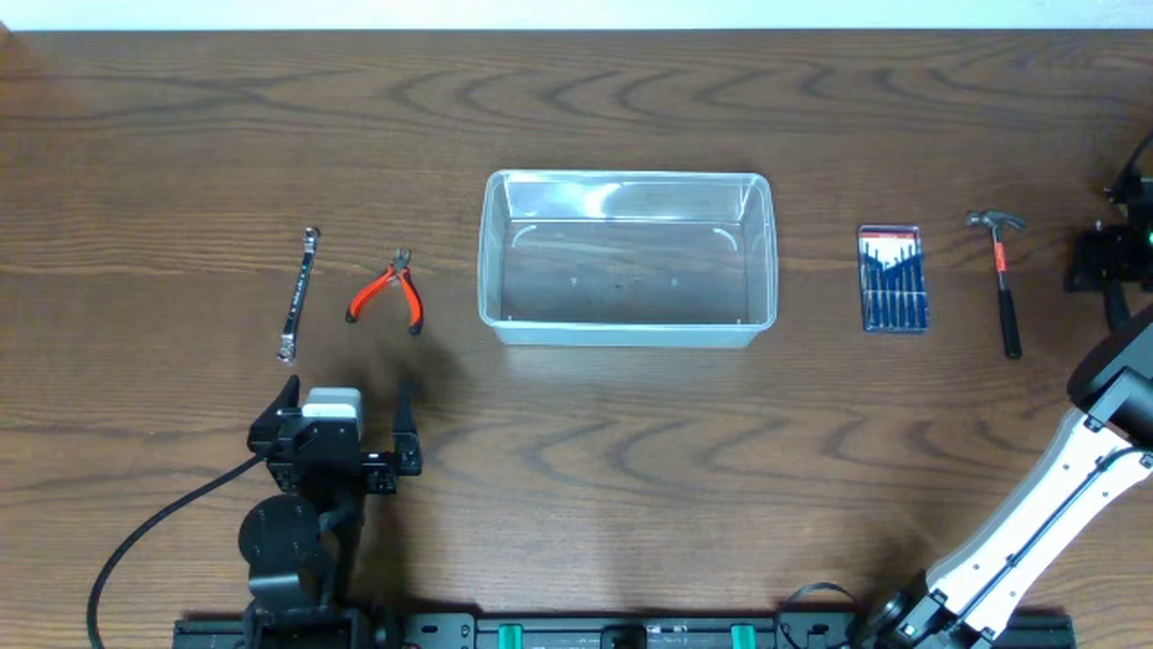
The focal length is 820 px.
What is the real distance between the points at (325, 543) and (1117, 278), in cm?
81.6
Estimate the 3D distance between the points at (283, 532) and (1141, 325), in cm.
64.6
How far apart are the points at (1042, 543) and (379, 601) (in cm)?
55.5
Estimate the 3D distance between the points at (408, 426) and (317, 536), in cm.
14.7
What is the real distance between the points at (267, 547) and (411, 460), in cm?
17.2
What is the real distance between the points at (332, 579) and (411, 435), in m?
0.132
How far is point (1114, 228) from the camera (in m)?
0.874
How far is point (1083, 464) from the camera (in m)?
0.636
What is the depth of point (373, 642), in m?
0.698
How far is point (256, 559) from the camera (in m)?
0.574
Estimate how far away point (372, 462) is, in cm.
69.1
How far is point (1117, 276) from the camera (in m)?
0.856
